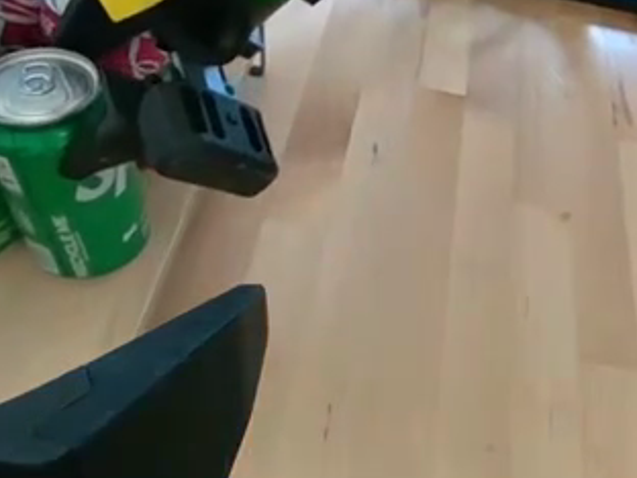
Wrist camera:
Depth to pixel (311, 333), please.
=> 0.448 m.
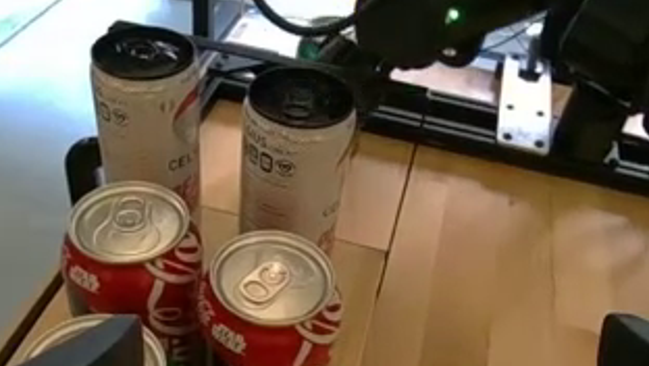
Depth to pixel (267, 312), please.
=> 0.276 m.
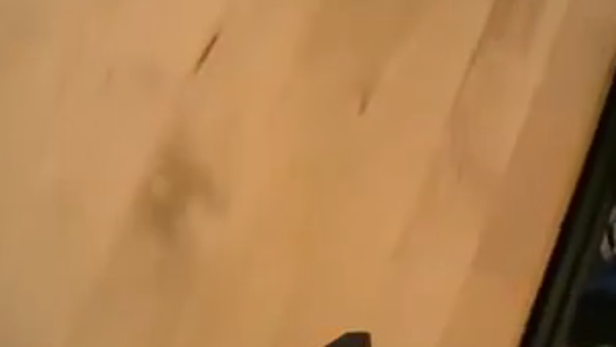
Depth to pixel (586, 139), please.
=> 0.410 m.
